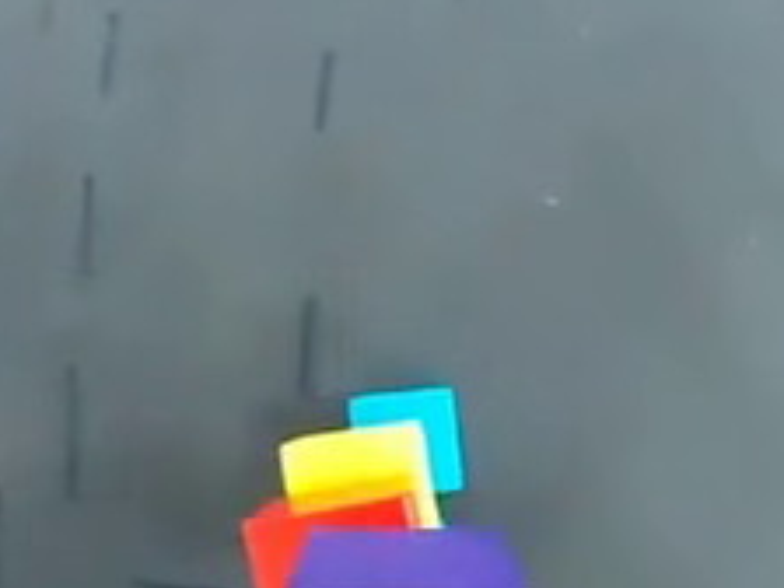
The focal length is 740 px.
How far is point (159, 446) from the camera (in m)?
0.241
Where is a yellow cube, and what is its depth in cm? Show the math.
Pixel: (362, 463)
Edges: (285, 476), (432, 476)
Apparent size = 432 − 285 = 147 px
Real size ≈ 3.1 cm
Depth = focal length × real size / apparent size = 740 × 3.1 / 147 = 15.6 cm
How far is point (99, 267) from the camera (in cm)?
24.5
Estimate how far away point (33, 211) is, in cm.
24.6
